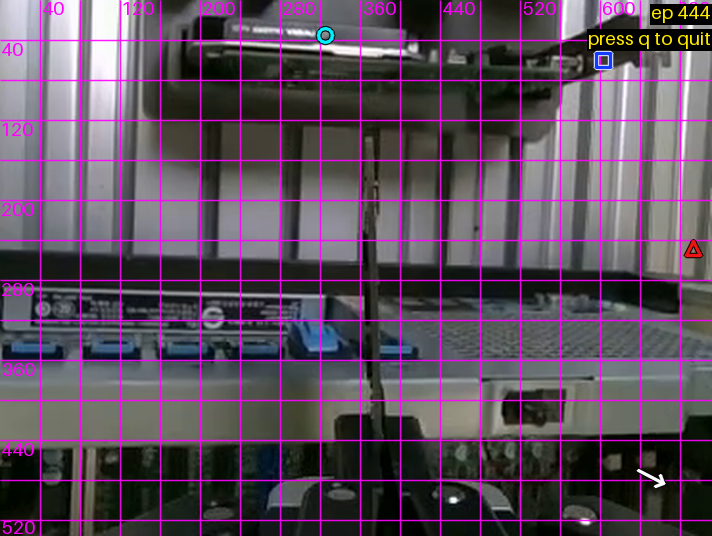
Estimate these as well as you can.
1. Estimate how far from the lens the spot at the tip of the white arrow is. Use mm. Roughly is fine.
Roughly 413 millimetres.
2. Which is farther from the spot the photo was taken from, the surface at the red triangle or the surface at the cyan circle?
The surface at the red triangle.
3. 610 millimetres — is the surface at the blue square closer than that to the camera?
Yep.
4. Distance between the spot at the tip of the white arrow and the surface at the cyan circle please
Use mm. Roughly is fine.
Roughly 296 millimetres.
